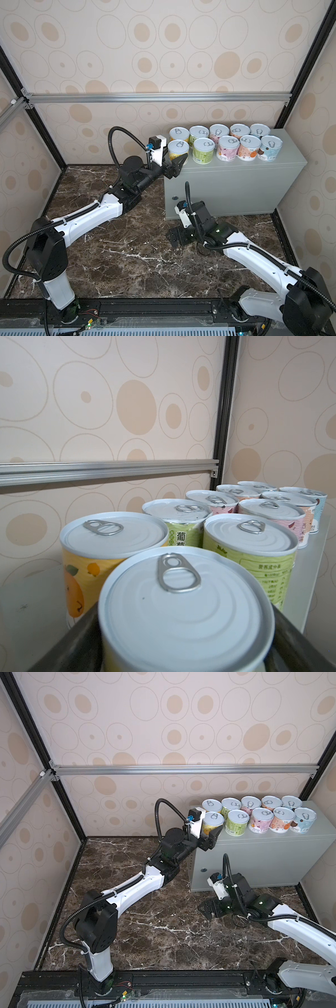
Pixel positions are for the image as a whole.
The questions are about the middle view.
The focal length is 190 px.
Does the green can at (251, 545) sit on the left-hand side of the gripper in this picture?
No.
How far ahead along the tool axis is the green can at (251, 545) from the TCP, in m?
0.049 m ahead.
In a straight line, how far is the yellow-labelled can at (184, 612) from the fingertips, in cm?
Approximately 2.0 cm.
